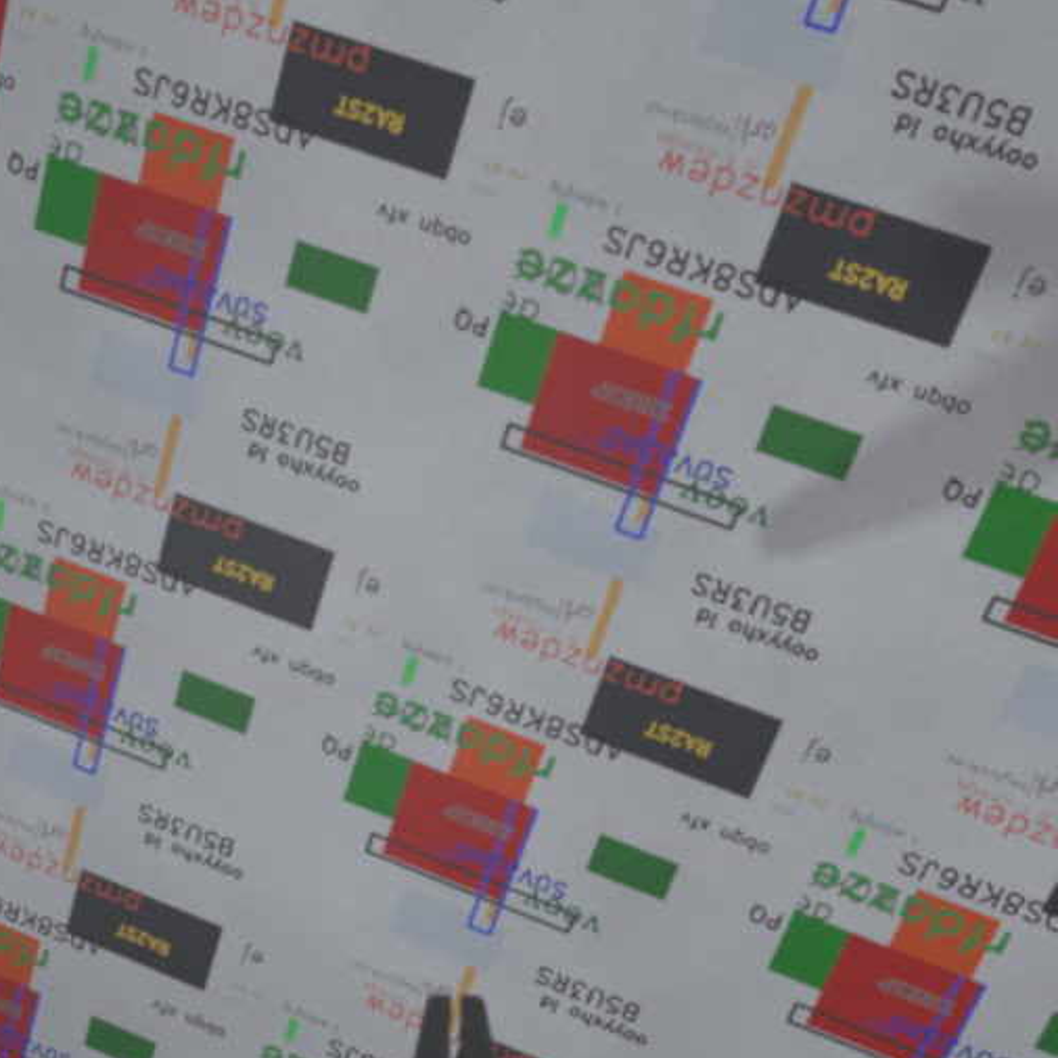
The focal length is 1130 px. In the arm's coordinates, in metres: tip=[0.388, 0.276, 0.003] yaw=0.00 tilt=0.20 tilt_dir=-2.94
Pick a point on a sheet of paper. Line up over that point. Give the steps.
Sheet of paper: pixel (494, 509)
Where the gripper would land: (561, 670)
Offset right in the picture ≈ -0.011 m
Offset up in the picture ≈ 0.025 m
Picture right, in the arm's axes = (cos(yaw), sin(yaw)) = (cos(0.00), sin(0.00)) = (1.000, 0.000)
Picture up, in the arm's axes = (-sin(yaw), cos(yaw)) = (0.000, 1.000)
Move = offset right × picture right + offset up × picture up = -0.011 × (1.000, 0.000) + 0.025 × (0.000, 1.000) = (-0.011, 0.025) m
Goal = tip + move = (0.388, 0.276) + (-0.011, 0.025) = (0.377, 0.301) m
Distance to move = √((-0.011)² + 0.025²) = 0.027 m
Lined up before the move (within 0.02 m)? 0.027 ≥ 0.02, so no
